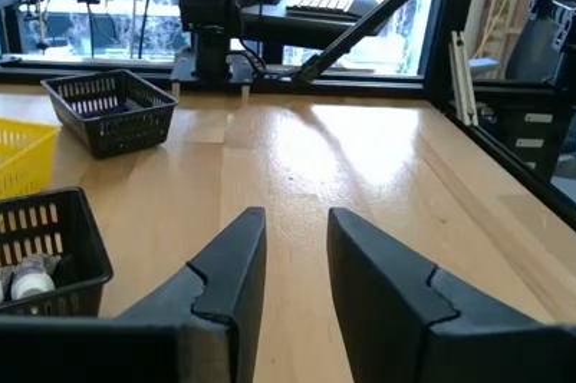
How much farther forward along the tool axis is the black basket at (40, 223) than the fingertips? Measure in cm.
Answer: Approx. 20.1 cm.
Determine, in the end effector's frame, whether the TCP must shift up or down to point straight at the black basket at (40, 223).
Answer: Move down.
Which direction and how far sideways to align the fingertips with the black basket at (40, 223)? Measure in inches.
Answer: Around 6.5 in to the left.
